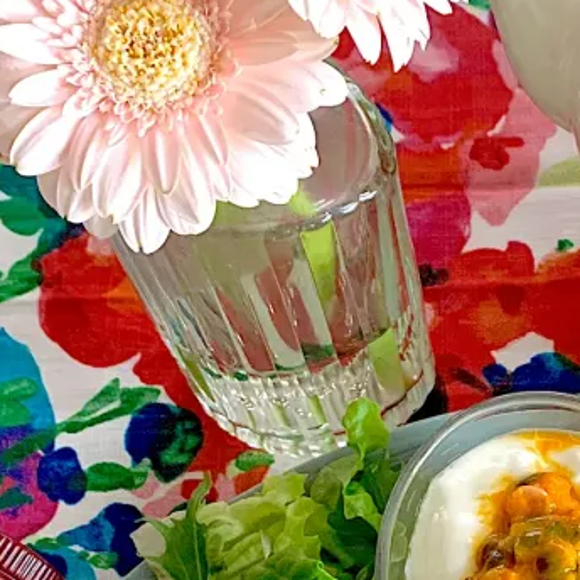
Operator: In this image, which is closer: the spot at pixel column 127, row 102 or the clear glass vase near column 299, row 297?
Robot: It looks like the spot at pixel column 127, row 102 is nearer.
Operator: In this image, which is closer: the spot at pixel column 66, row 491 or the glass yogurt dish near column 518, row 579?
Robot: It looks like the glass yogurt dish near column 518, row 579 is nearer.
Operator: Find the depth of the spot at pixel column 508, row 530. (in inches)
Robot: Approximately 21.9 inches.
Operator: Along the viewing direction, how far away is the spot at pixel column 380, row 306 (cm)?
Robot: Depth: 60.9 centimetres.
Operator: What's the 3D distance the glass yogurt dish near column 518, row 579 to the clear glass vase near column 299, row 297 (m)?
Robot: roughly 0.100 metres
